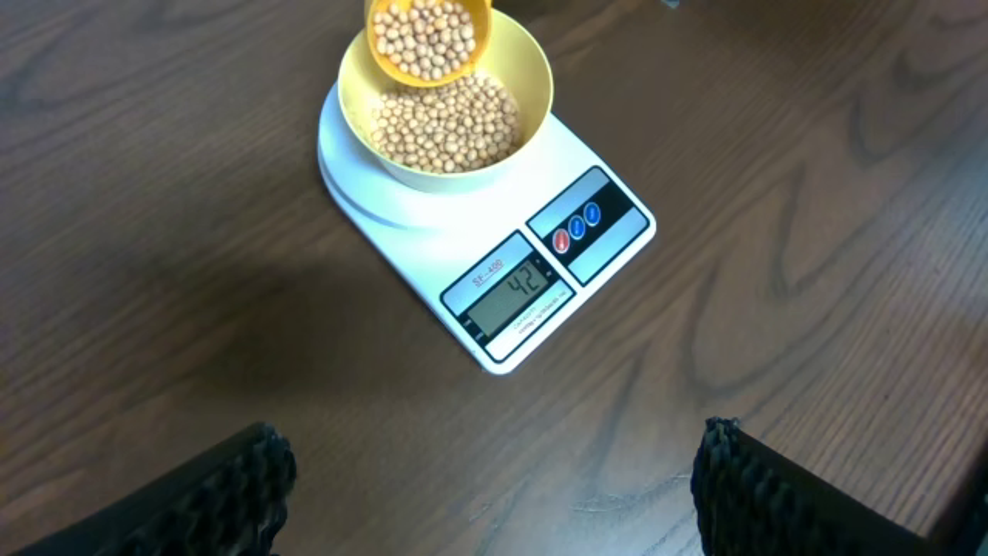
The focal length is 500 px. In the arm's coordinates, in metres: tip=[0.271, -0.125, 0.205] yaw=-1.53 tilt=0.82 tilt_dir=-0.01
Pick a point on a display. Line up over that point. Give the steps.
Display: at (519, 286)
Spot straight below the gripper: (476, 464)
Gap right in the picture ≈ 0.023 m
Gap up in the picture ≈ 0.104 m
Picture right, in the arm's axes = (cos(yaw), sin(yaw)) = (cos(-1.53), sin(-1.53)) = (0.041, -0.999)
Picture up, in the arm's axes = (-sin(yaw), cos(yaw)) = (0.999, 0.041)
Move = gap right × picture right + gap up × picture up = 0.023 × (0.041, -0.999) + 0.104 × (0.999, 0.041) = (0.105, -0.019) m
Goal = tip + move = (0.271, -0.125) + (0.105, -0.019) = (0.376, -0.144) m
Distance to move = √(0.105² + (-0.019)²) = 0.107 m
Already lined up (within 0.02 m)? 0.107 ≥ 0.02, so no
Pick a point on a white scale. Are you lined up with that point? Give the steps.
White scale: at (505, 252)
Spot straight below the gripper: (476, 464)
Gap right in the picture ≈ 0.014 m
Gap up in the picture ≈ 0.126 m
Picture right, in the arm's axes = (cos(yaw), sin(yaw)) = (cos(-1.53), sin(-1.53)) = (0.041, -0.999)
Picture up, in the arm's axes = (-sin(yaw), cos(yaw)) = (0.999, 0.041)
Move = gap right × picture right + gap up × picture up = 0.014 × (0.041, -0.999) + 0.126 × (0.999, 0.041) = (0.126, -0.009) m
Goal = tip + move = (0.271, -0.125) + (0.126, -0.009) = (0.397, -0.134) m
Distance to move = √(0.126² + (-0.009)²) = 0.126 m
Lined up (within 0.02 m)? 0.126 ≥ 0.02, so no
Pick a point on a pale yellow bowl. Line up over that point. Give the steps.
Pale yellow bowl: at (516, 62)
Spot straight below the gripper: (476, 464)
Gap right in the picture ≈ 0.018 m
Gap up in the picture ≈ 0.233 m
Picture right, in the arm's axes = (cos(yaw), sin(yaw)) = (cos(-1.53), sin(-1.53)) = (0.041, -0.999)
Picture up, in the arm's axes = (-sin(yaw), cos(yaw)) = (0.999, 0.041)
Move = gap right × picture right + gap up × picture up = 0.018 × (0.041, -0.999) + 0.233 × (0.999, 0.041) = (0.234, -0.008) m
Goal = tip + move = (0.271, -0.125) + (0.234, -0.008) = (0.505, -0.133) m
Distance to move = √(0.234² + (-0.008)²) = 0.234 m
Already lined up (within 0.02 m)? 0.234 ≥ 0.02, so no
